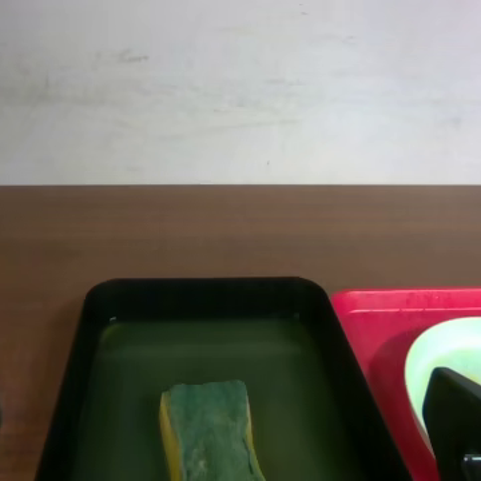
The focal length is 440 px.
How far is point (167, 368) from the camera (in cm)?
32.1
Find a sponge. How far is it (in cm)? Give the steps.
Pixel: (206, 425)
Opposite edges: (162, 437), (250, 430)
Apparent size = √((250 − 162)² + (437 − 430)²) = 88 px
Real size ≈ 5.2 cm
Distance = focal length × real size ÷ apparent size = 440 × 5.2 ÷ 88 = 26.0 cm
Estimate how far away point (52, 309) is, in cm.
38.0
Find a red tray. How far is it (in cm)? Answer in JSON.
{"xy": [384, 315], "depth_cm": 38.4}
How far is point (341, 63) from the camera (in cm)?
55.8
